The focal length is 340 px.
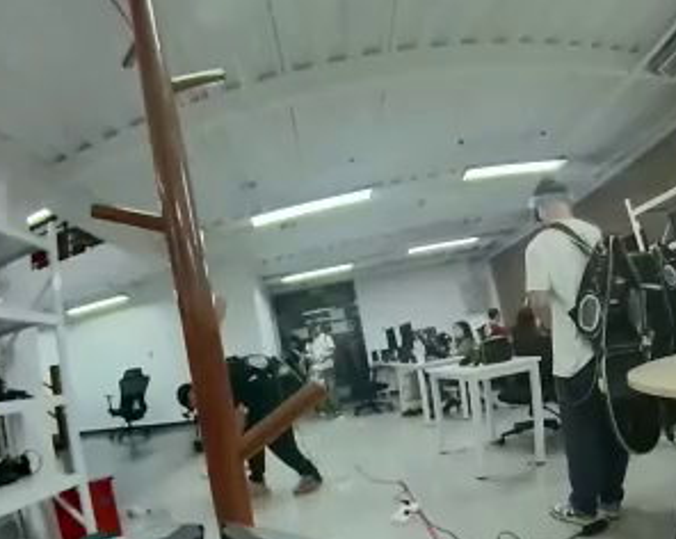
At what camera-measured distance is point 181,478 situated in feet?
8.539

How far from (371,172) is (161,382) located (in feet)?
12.414

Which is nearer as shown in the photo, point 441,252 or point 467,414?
point 467,414

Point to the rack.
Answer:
(192,284)

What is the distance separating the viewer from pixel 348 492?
215.1cm

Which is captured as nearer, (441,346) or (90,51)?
(90,51)

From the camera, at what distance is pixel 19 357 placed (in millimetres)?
1249

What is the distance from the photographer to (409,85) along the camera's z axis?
8.812ft

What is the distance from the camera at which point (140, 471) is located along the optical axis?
2.814 meters

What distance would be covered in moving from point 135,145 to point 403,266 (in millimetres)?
4235

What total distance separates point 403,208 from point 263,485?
3765mm

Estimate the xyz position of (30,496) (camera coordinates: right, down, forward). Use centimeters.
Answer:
(-113.6, 85.2, 75.8)

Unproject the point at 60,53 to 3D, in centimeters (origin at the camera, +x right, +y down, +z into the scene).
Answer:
(-132.1, -129.0, 139.4)

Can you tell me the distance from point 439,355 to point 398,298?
1.575 metres

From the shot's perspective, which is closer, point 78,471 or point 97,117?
point 78,471

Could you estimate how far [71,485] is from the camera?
3.251 feet

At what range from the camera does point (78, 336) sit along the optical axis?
4.121m

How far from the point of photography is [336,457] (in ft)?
9.791
